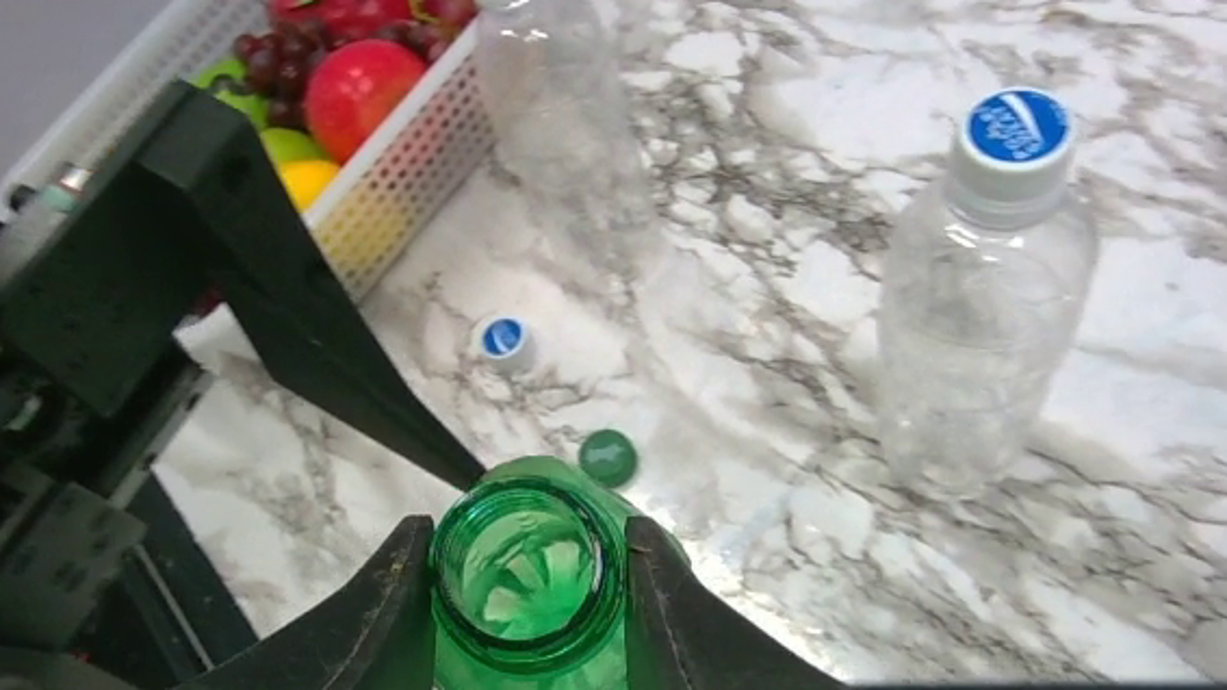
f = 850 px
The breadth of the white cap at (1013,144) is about 2.9 centimetres.
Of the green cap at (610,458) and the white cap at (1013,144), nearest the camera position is the white cap.
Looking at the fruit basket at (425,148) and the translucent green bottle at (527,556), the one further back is the fruit basket.
